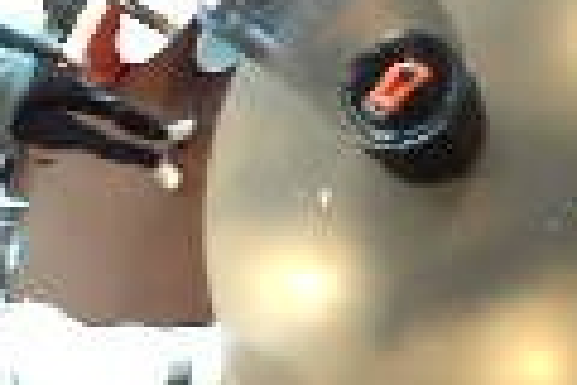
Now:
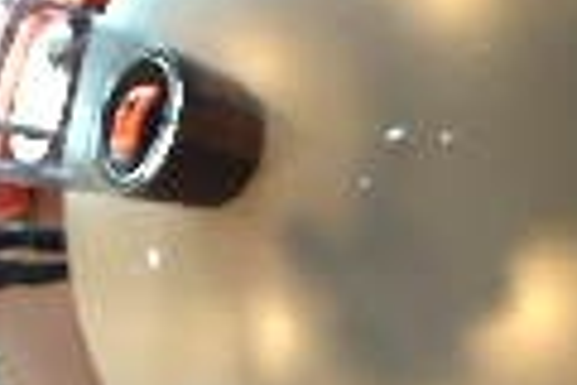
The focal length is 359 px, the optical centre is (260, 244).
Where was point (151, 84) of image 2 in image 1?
[420, 62]
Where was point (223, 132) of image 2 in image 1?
[464, 132]
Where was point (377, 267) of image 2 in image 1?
[532, 290]
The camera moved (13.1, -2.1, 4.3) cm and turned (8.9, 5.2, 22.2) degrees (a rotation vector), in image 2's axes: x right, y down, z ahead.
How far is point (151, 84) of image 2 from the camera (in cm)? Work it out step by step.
Same point in image 1: (420, 62)
Lens distortion: too large to triangulate
Depth by eye ≈ 25.2 cm
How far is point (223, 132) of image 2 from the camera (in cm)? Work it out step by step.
Same point in image 1: (464, 132)
Lens distortion: too large to triangulate
Depth by eye ≈ 25.1 cm
